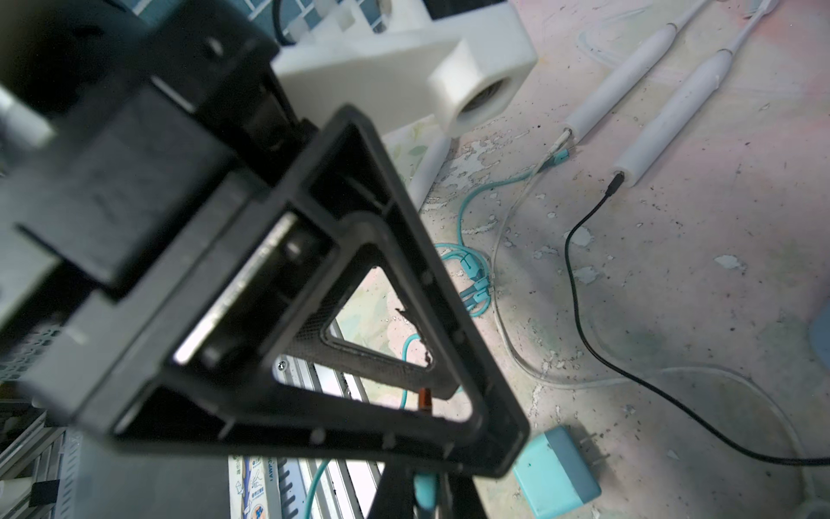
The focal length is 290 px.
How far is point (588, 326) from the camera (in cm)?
23.8
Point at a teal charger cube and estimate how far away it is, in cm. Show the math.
Position in the image: (551, 472)
Endpoints: (521, 489), (582, 459)
Size in the image = √((582 - 521)² + (489 - 459)²) = 68 px
Real size ≈ 4.4 cm
Depth = focal length · real size / size in the image = 290 · 4.4 / 68 = 18.8 cm
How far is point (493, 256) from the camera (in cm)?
29.3
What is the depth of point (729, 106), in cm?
25.6
